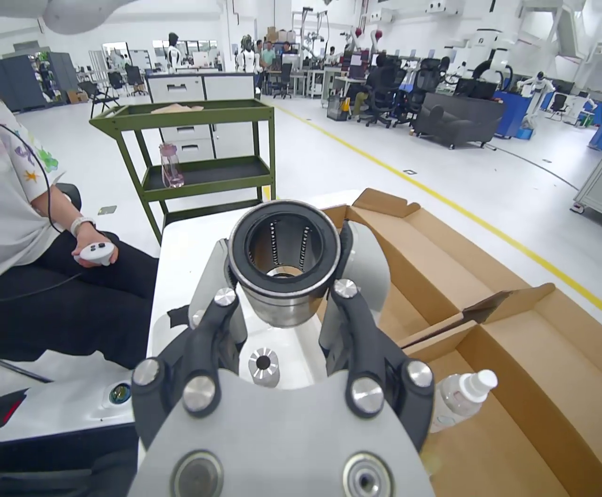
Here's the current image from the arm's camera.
checking depth order, pixel column 462, row 341 or pixel column 227, row 172 nearer the camera?
Answer: Pixel column 462, row 341.
What depth would a depth sensor at the camera report for pixel column 366, row 29?
Answer: 5.15 m.
Pixel column 348, row 273 closer than 0.2 m to the lens? True or false?
Answer: True.
Checking: how far is pixel column 435, row 108 from pixel column 366, row 29?
Answer: 3.87 m.
